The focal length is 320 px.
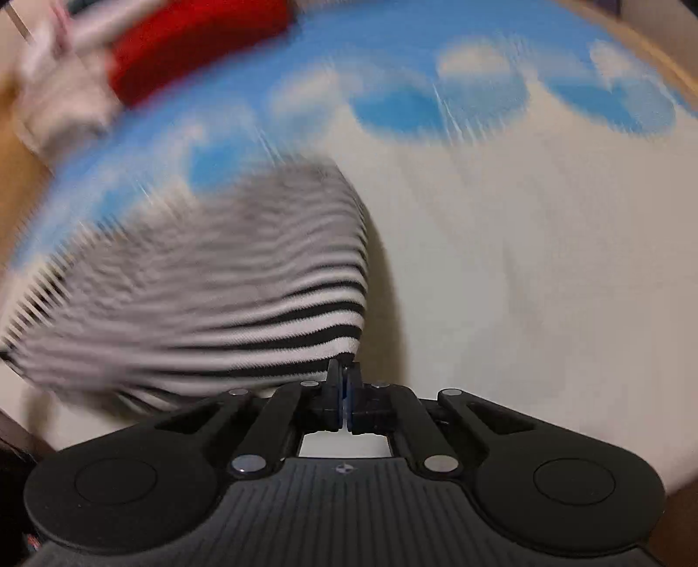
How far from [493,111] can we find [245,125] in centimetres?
37.1

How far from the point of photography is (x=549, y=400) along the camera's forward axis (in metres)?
0.19

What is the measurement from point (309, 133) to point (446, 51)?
0.31 metres

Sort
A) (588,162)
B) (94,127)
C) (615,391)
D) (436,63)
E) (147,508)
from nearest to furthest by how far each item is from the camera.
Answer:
1. (147,508)
2. (615,391)
3. (588,162)
4. (436,63)
5. (94,127)

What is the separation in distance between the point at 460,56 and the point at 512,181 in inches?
12.65

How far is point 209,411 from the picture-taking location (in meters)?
0.08

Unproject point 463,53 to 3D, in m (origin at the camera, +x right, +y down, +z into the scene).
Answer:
(0.200, -0.413, 0.416)

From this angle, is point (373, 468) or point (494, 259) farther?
point (494, 259)

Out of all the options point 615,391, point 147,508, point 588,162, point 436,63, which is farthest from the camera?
point 436,63

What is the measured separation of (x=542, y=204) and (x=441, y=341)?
6.55 inches

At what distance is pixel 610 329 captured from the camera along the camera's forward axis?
196mm

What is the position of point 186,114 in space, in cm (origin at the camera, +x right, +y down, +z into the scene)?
(-35.1, -39.8, 57.4)

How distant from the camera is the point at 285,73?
52.4 centimetres

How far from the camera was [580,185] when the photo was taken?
0.834ft

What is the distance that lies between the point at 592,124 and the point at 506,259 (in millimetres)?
263

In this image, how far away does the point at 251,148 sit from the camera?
1.367ft

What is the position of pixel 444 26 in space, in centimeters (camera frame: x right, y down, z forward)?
(20.9, -57.2, 49.1)

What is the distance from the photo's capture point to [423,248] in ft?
0.89

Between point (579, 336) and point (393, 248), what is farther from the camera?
point (393, 248)

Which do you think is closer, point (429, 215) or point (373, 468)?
point (373, 468)

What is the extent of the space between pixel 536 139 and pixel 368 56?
36.4 cm

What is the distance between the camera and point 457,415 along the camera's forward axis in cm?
7.7

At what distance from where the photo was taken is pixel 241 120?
1.548 feet
